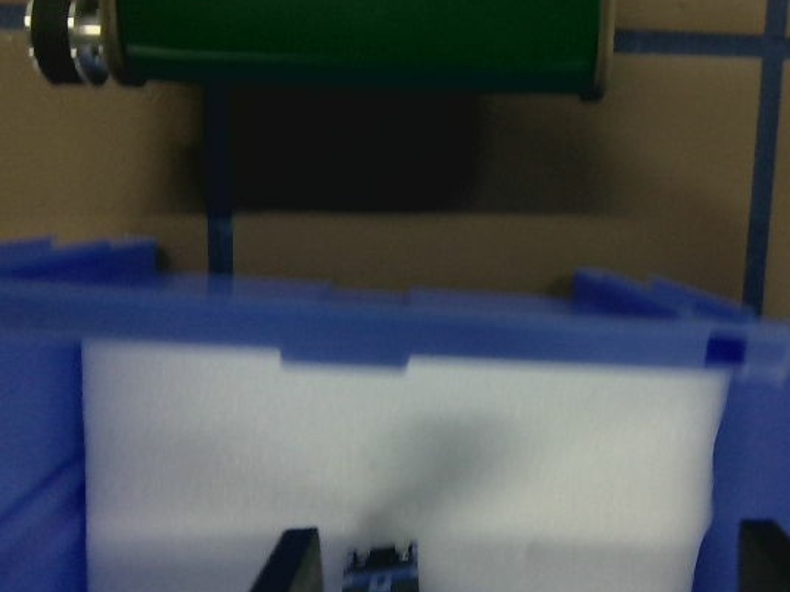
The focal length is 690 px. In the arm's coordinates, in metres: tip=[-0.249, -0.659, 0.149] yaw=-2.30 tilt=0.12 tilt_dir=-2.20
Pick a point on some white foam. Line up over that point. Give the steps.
White foam: pixel (549, 483)
Spot straight below the gripper: (469, 403)
Error right in the picture ≈ 0.033 m
Error up in the picture ≈ -0.037 m
Picture right, in the arm's axes = (cos(yaw), sin(yaw)) = (cos(-2.30), sin(-2.30)) = (-0.666, -0.746)
Picture up, in the arm's axes = (-sin(yaw), cos(yaw)) = (0.746, -0.666)
Move = error right × picture right + error up × picture up = 0.033 × (-0.666, -0.746) + (-0.037) × (0.746, -0.666) = (-0.050, 0.000) m
Goal = tip + move = (-0.249, -0.659) + (-0.050, 0.000) = (-0.299, -0.659) m
Distance to move = √((-0.050)² + 0.000²) = 0.050 m
Lined up to begin with (within 0.02 m)? 0.050 ≥ 0.02, so no
